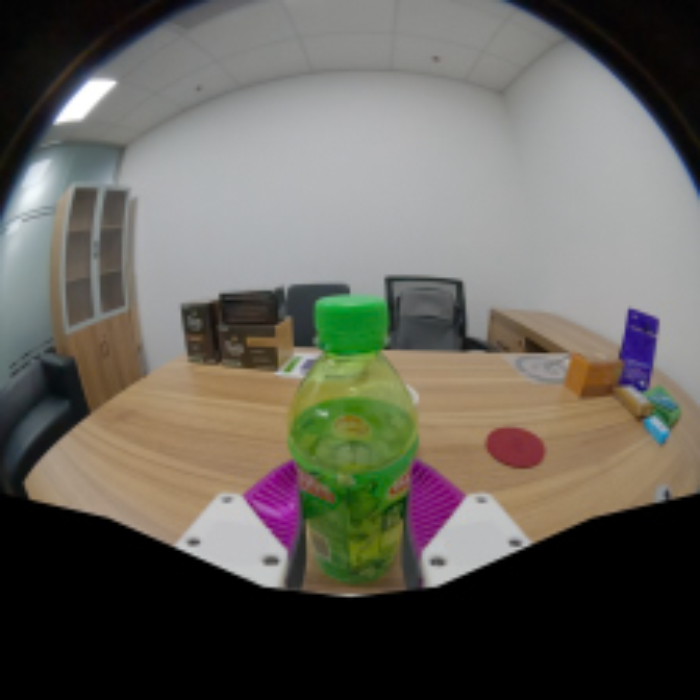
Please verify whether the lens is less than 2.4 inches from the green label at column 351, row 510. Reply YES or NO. NO
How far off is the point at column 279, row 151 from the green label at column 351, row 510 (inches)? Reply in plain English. It comes to 77.7 inches.
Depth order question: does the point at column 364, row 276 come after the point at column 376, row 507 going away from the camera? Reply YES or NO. YES
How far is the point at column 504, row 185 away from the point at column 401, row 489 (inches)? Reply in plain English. It's about 77.0 inches.
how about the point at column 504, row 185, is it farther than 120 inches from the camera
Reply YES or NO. NO
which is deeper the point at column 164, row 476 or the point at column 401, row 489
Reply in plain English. The point at column 164, row 476 lies farther out.
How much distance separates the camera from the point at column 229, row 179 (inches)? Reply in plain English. Somewhere near 59.2 inches.
